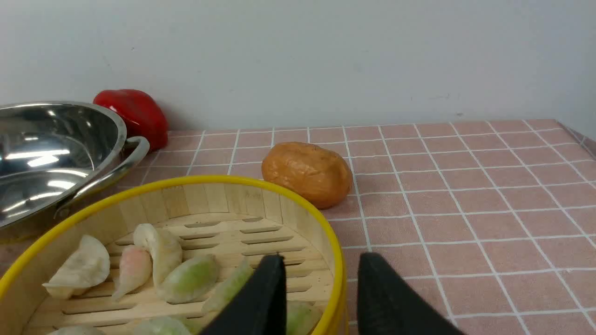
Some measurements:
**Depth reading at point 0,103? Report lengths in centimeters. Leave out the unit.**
59.2

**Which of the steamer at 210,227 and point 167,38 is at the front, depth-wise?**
steamer at 210,227

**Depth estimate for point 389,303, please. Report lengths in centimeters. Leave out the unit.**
8.7

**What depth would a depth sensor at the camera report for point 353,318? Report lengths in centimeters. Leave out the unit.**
31.0

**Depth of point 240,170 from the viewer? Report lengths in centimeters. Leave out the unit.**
49.7

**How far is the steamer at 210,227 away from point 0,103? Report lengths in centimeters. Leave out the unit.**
42.1

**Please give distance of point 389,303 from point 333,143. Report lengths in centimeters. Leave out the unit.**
45.8

